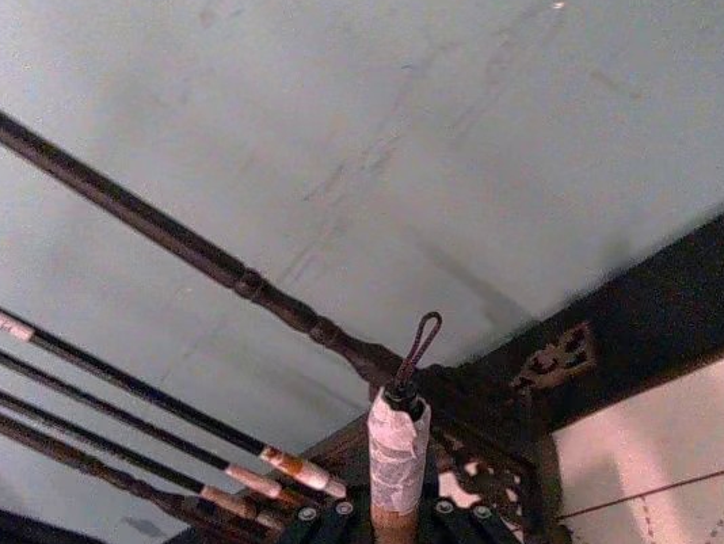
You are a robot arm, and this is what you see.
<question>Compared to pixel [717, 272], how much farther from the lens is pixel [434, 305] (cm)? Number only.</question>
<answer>11.6</answer>
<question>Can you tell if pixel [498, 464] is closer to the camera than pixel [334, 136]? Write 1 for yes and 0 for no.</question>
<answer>1</answer>
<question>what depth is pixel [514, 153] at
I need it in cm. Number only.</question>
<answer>30.8</answer>
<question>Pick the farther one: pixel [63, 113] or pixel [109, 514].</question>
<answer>pixel [109, 514]</answer>
